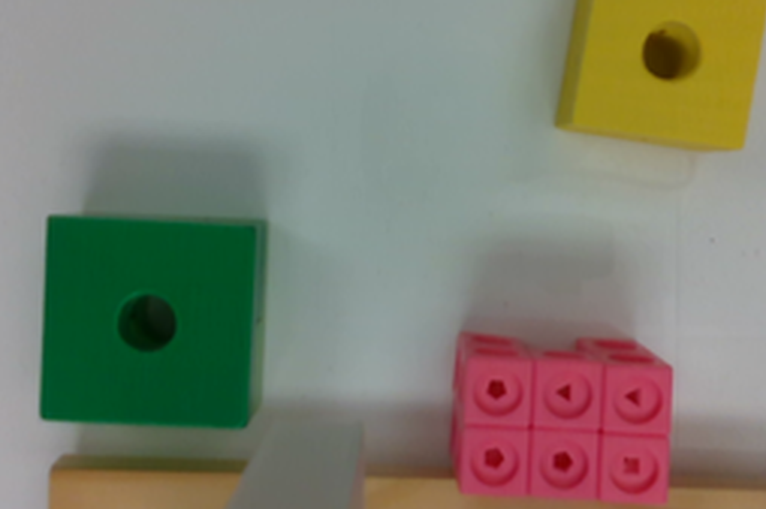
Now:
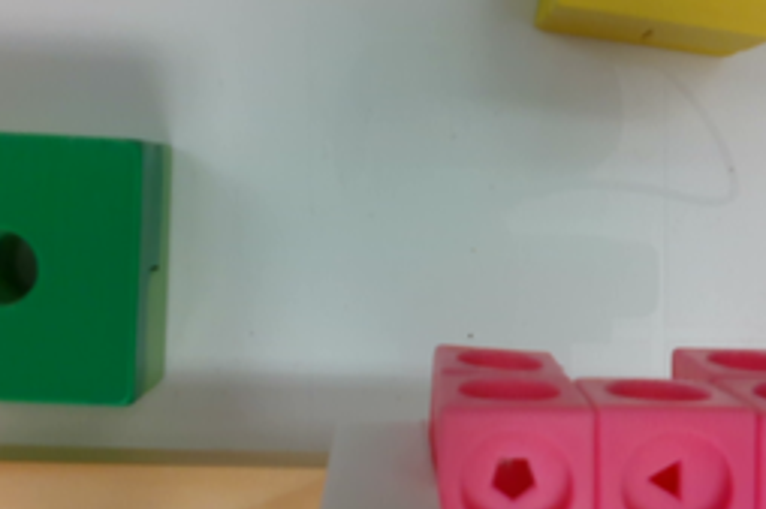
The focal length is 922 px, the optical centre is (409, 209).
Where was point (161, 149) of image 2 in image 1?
[264, 226]
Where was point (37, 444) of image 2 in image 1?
[163, 454]
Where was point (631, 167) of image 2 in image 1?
[631, 239]
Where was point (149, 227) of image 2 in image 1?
[257, 290]
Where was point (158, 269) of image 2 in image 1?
[260, 320]
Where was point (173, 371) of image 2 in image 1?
[268, 398]
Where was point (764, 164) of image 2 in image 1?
[737, 237]
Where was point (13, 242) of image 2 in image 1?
[149, 299]
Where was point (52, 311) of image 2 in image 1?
[187, 356]
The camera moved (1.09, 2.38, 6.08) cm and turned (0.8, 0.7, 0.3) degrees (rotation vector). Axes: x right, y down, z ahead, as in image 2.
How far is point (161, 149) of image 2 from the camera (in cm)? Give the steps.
In image 1: (264, 226)
Lens distortion: small
Corrected for the turn = (264, 226) rotated by (-0.8, -0.7, -0.3) degrees = (253, 240)
Disparity in x = 253 - 161 = 92 px
Pixels from centre = 253 - 409 = -156 px
Depth = (focal length * move right - pixels from centre * move ahead) / disparity = (922 * 1.09 - (-156) * 6.08) / 92 = (1004.98 - (-948.48)) / 92 = 1953.46 / 92 = 21.2 cm
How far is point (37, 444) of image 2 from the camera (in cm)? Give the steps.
In image 1: (163, 454)
Lens distortion: small
Corrected for the turn = (163, 454) rotated by (-0.8, -0.7, -0.3) degrees = (151, 470)
Disparity in x = 151 - 37 = 114 px
Pixels from centre = 151 - 409 = -258 px
Depth = (focal length * move right - pixels from centre * move ahead) / disparity = (922 * 1.09 - (-258) * 6.08) / 114 = (1004.98 - (-1568.64)) / 114 = 2573.62 / 114 = 22.6 cm
